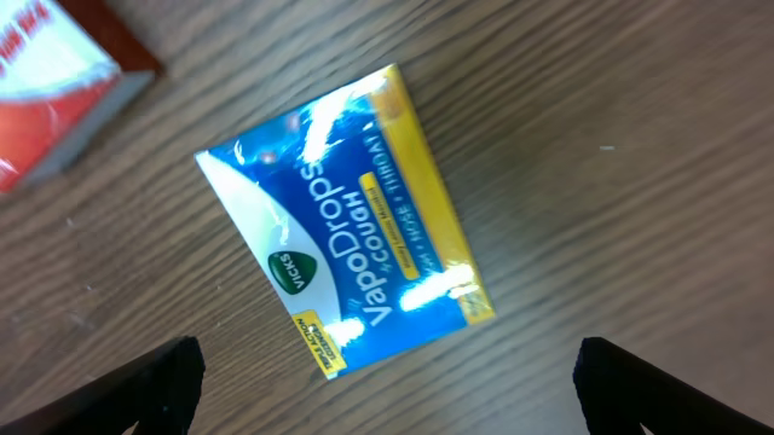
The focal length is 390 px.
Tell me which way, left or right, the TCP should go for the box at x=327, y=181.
Left.

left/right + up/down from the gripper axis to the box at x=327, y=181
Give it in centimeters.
Left by 2.1 centimeters, up by 2.1 centimeters.

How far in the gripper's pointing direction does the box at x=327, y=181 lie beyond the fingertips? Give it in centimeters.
6.7 centimeters.

